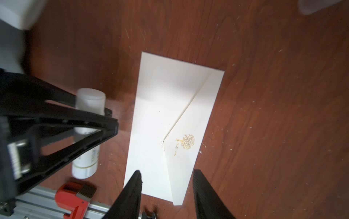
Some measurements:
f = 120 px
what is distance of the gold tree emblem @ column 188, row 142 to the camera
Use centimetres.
It's about 18.9 cm away.
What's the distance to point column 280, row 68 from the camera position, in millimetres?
Somewhere near 155 mm.
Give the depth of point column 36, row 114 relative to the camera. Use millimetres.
Roughly 77 mm from the viewpoint.
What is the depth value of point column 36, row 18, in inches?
6.4 in, roughly.
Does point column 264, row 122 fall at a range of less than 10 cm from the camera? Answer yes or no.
no
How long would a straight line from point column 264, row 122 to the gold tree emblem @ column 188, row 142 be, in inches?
Straight line: 4.4 in.
